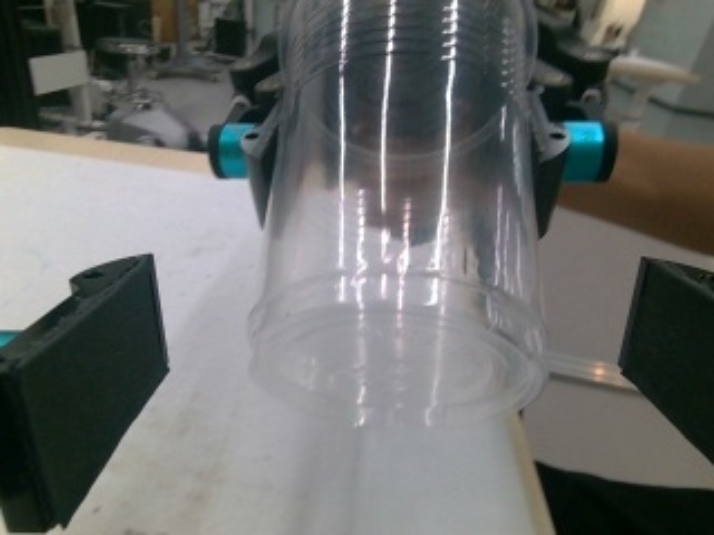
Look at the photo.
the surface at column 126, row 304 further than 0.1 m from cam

no

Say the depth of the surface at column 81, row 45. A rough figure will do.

2.50 m

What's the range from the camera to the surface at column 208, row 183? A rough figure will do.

0.50 m

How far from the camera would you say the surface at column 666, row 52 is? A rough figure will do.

4.71 m

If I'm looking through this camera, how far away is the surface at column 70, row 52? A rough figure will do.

2.25 m

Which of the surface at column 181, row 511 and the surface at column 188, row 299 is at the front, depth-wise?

the surface at column 181, row 511

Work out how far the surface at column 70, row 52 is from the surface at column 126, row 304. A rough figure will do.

2.74 m

